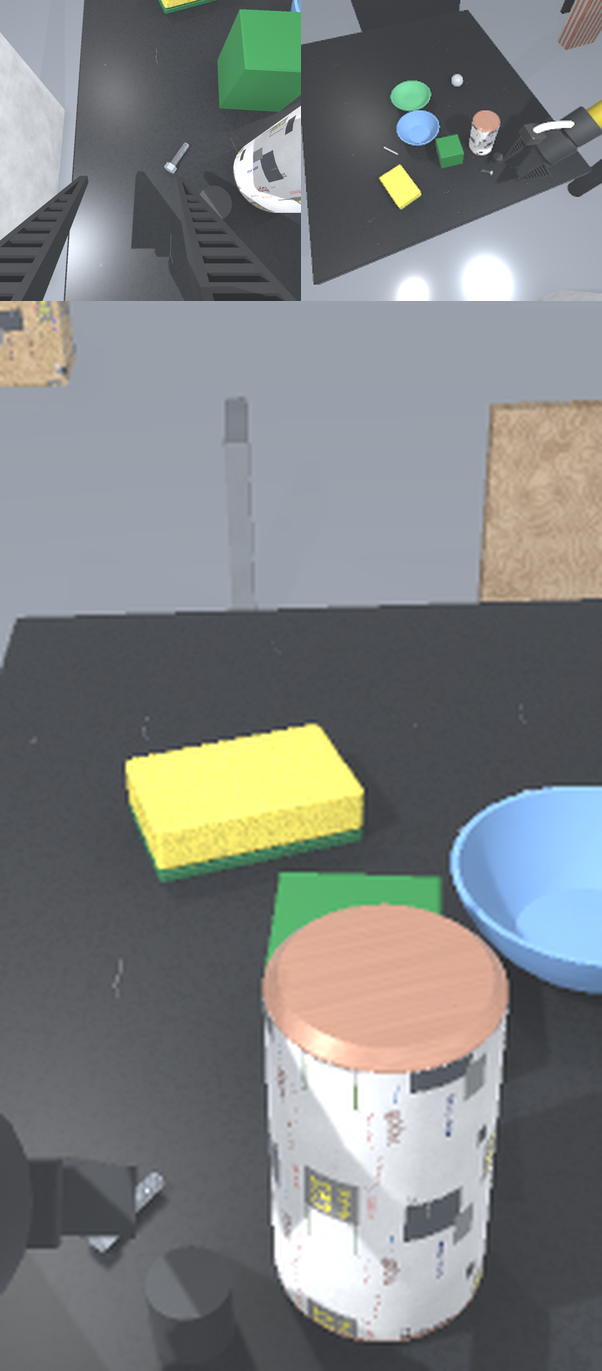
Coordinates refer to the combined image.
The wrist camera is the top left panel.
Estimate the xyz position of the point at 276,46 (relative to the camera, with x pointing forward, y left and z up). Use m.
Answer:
(0.151, -0.097, 0.079)

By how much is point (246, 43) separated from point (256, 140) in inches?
2.94

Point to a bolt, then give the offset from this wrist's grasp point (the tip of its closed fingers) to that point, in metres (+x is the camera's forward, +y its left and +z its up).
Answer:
(176, 159), offset (0.059, -0.035, 0.009)

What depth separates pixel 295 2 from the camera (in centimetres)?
19.4

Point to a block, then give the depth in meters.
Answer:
(261,61), 0.147 meters

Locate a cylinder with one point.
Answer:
(217,199)

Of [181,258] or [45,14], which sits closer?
[181,258]

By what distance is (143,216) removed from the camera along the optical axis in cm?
17.1

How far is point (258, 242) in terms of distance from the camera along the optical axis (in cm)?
16.4

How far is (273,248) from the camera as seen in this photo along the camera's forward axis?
163mm

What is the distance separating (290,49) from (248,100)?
48mm

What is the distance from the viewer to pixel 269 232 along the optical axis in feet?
0.547

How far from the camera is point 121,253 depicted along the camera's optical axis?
162mm

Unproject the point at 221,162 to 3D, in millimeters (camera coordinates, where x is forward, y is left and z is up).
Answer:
(185, -66, -11)

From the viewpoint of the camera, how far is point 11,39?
1.118 metres

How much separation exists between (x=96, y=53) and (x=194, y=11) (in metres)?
0.132

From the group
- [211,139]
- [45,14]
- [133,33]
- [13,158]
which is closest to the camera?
[211,139]

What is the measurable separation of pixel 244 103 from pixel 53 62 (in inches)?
45.58

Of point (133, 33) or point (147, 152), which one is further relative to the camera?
point (133, 33)

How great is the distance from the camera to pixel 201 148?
0.189 meters
